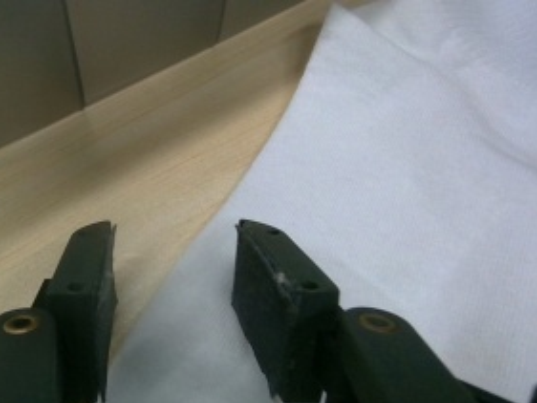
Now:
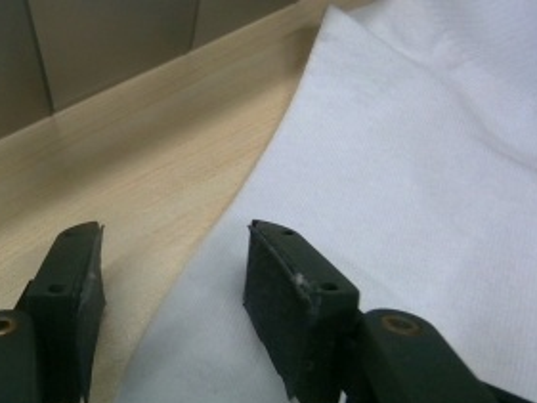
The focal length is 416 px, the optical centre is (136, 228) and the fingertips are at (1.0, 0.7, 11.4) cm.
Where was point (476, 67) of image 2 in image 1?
[485, 65]
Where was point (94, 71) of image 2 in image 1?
[124, 65]
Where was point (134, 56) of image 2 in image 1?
[163, 49]
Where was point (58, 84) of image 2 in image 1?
[90, 79]
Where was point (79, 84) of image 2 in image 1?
[110, 79]
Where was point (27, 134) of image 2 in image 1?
[60, 128]
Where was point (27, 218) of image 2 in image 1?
[62, 209]
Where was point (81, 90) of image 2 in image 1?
[111, 84]
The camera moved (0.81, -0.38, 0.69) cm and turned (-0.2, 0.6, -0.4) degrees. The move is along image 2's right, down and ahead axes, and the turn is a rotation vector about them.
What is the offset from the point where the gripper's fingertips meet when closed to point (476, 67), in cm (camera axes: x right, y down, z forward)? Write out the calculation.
Same point in image 1: (485, 65)
Lens distortion: small
Corrected for the turn = (485, 65) rotated by (0.2, -0.6, 0.4) degrees = (479, 67)
Shift in x = 479 - 476 = 3 px, too small to triangulate
Estimated depth: about 15.7 cm
Right of the camera: about 13.0 cm
Down from the camera: about -6.1 cm
From the fingertips = (right, down, depth) - fingertips = (13.0, -6.1, 15.7) - (1.0, 0.7, 11.4) = (12.0, -6.8, 4.3) cm
Would the fingertips close on that exact spot? no
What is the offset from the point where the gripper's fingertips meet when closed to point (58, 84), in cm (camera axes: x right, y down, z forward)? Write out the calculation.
Same point in image 1: (90, 79)
Lens distortion: small
Corrected for the turn = (90, 79) rotated by (0.2, -0.6, 0.4) degrees = (87, 77)
Shift in x = 87 - 58 = 29 px
Pixels from centre = 87 - 136 = -49 px
Depth = (focal length * move right - pixels from centre * move ahead) / shift = (416 * 0.81 - (-49) * 0.69) / 29 = (336.96 - (-33.81)) / 29 = 370.77 / 29 = 12.8 cm
Right of the camera = (x - centre x) * depth / focal length = (58 - 136) * 12.8 / 416 = -2.4 cm
Down from the camera = (y - centre y) * depth / focal length = (84 - 228) * 12.8 / 416 = -4.4 cm
From the fingertips = (right, down, depth) - fingertips = (-2.4, -4.4, 12.8) - (1.0, 0.7, 11.4) = (-3.4, -5.1, 1.4) cm
Would the fingertips close on that exact spot? no
